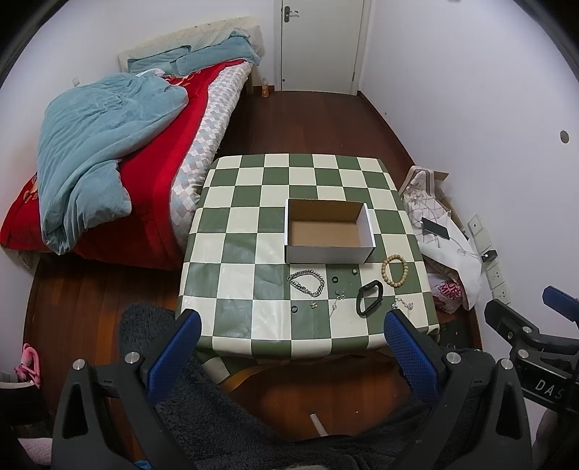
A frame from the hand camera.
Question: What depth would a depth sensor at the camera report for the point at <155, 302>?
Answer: 0.855 meters

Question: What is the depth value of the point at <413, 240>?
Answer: 0.516 meters

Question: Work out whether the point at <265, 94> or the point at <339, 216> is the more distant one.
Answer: The point at <265, 94>

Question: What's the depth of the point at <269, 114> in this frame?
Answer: 1.697 meters

